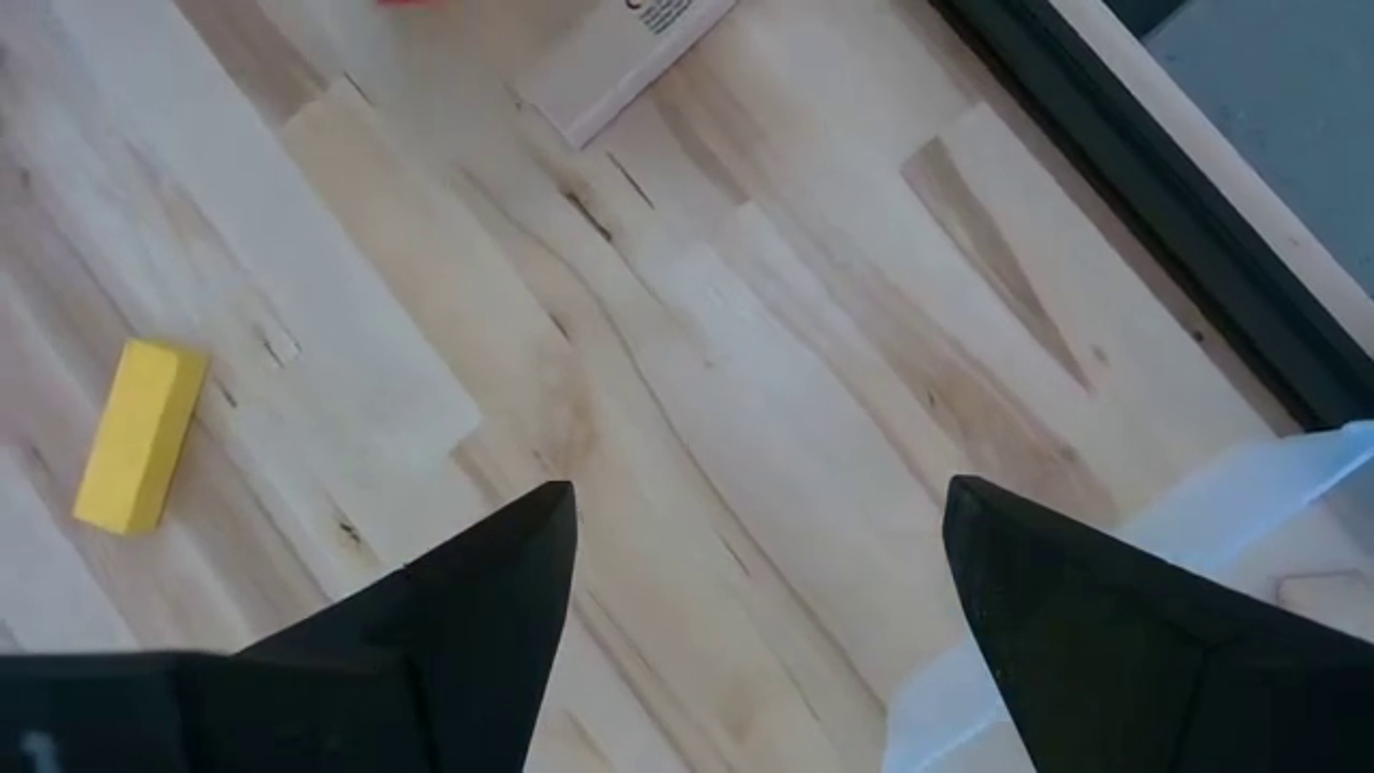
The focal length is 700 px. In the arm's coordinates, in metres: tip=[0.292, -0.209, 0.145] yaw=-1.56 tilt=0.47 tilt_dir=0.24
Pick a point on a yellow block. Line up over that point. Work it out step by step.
Yellow block: pixel (140, 436)
Going straight down, the gripper lands at: (772, 482)
Gap right in the picture ≈ -0.245 m
Gap up in the picture ≈ 0.018 m
Picture right, in the arm's axes = (cos(yaw), sin(yaw)) = (cos(-1.56), sin(-1.56)) = (0.011, -1.000)
Picture up, in the arm's axes = (-sin(yaw), cos(yaw)) = (1.000, 0.011)
Move = gap right × picture right + gap up × picture up = -0.245 × (0.011, -1.000) + 0.018 × (1.000, 0.011) = (0.015, 0.245) m
Goal = tip + move = (0.292, -0.209) + (0.015, 0.245) = (0.307, 0.036) m
Distance to move = √(0.015² + 0.245²) = 0.245 m
Already lined up (within 0.02 m)? 0.245 ≥ 0.02, so no
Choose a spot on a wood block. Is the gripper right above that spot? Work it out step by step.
Wood block: pixel (623, 63)
Going straight down, the gripper lands at: (772, 482)
Gap right in the picture ≈ -0.052 m
Gap up in the picture ≈ 0.154 m
Picture right, in the arm's axes = (cos(yaw), sin(yaw)) = (cos(-1.56), sin(-1.56)) = (0.011, -1.000)
Picture up, in the arm's axes = (-sin(yaw), cos(yaw)) = (1.000, 0.011)
Move = gap right × picture right + gap up × picture up = -0.052 × (0.011, -1.000) + 0.154 × (1.000, 0.011) = (0.153, 0.054) m
Goal = tip + move = (0.292, -0.209) + (0.153, 0.054) = (0.445, -0.155) m
Distance to move = √(0.153² + 0.054²) = 0.162 m
Lined up (within 0.02 m)? 0.162 ≥ 0.02, so no
